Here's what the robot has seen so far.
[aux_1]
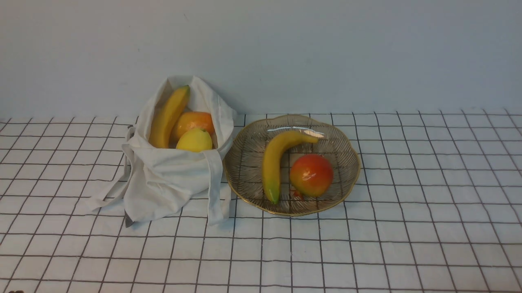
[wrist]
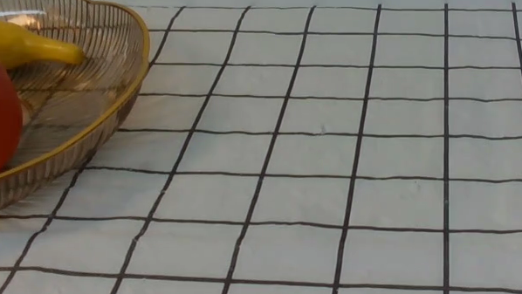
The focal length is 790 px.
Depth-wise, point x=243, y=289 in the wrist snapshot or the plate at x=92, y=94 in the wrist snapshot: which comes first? point x=243, y=289 in the wrist snapshot
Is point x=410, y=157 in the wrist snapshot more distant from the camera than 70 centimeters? nope
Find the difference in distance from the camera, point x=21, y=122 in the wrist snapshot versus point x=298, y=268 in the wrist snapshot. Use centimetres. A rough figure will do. 6 centimeters
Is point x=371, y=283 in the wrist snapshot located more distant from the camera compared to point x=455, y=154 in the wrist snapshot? nope
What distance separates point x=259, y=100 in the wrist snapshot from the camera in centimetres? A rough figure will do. 48 centimeters
